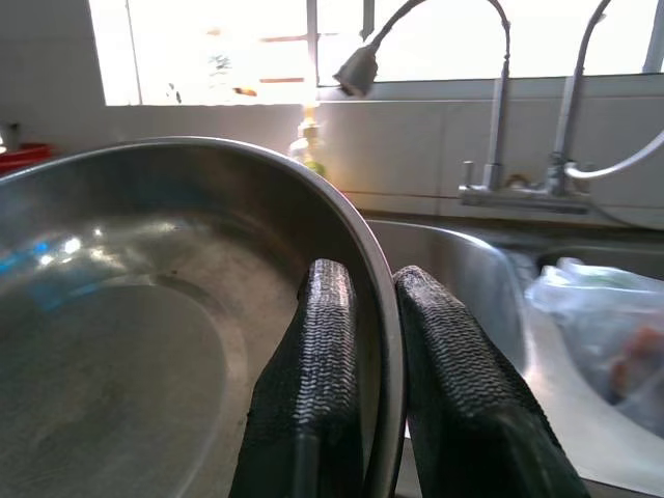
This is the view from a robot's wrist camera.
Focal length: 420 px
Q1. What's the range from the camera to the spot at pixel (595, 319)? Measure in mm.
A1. 348 mm

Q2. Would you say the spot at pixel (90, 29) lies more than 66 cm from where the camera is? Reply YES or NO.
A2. YES

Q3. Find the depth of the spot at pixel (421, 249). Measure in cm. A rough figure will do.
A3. 67 cm

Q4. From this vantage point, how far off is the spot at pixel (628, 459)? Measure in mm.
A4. 225 mm

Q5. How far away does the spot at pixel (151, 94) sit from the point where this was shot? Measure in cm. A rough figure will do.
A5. 96 cm

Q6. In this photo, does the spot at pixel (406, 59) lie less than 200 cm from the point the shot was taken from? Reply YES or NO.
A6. YES

